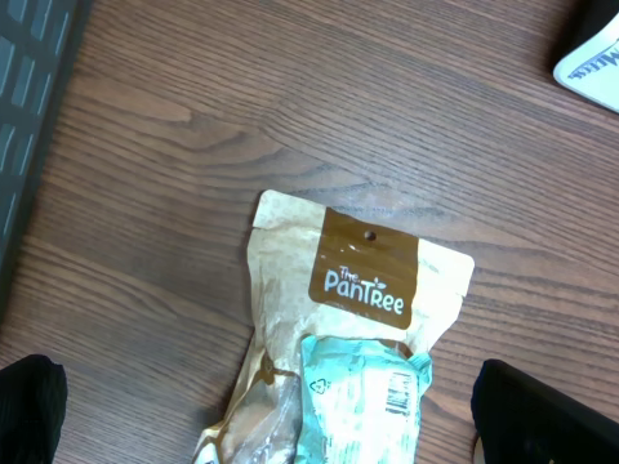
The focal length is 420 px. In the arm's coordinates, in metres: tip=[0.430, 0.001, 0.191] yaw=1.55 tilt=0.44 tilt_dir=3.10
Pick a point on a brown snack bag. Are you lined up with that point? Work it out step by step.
Brown snack bag: at (352, 281)
Where the gripper would land: (255, 283)
Gap right in the picture ≈ 0.059 m
Gap up in the picture ≈ 0.003 m
Picture right, in the arm's axes = (cos(yaw), sin(yaw)) = (cos(1.55), sin(1.55)) = (0.021, 1.000)
Picture up, in the arm's axes = (-sin(yaw), cos(yaw)) = (-1.000, 0.021)
Move = gap right · picture right + gap up · picture up = 0.059 · (0.021, 1.000) + 0.003 · (-1.000, 0.021) = (-0.002, 0.059) m
New position = tip + move = (0.430, 0.001) + (-0.002, 0.059) = (0.428, 0.060) m
Length of the move = √((-0.002)² + 0.059²) = 0.059 m
Lined up (within 0.02 m)? 0.059 ≥ 0.02, so no
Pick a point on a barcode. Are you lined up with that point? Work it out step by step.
Barcode: at (397, 398)
Where the gripper would land: (255, 283)
Gap right in the picture ≈ 0.081 m
Gap up in the picture ≈ -0.060 m
Picture right, in the arm's axes = (cos(yaw), sin(yaw)) = (cos(1.55), sin(1.55)) = (0.021, 1.000)
Picture up, in the arm's axes = (-sin(yaw), cos(yaw)) = (-1.000, 0.021)
Move = gap right · picture right + gap up · picture up = 0.081 · (0.021, 1.000) + (-0.060) · (-1.000, 0.021) = (0.062, 0.080) m
New position = tip + move = (0.430, 0.001) + (0.062, 0.080) = (0.492, 0.081) m
Length of the move = √(0.062² + 0.080²) = 0.101 m
Lined up (within 0.02 m)? 0.101 ≥ 0.02, so no
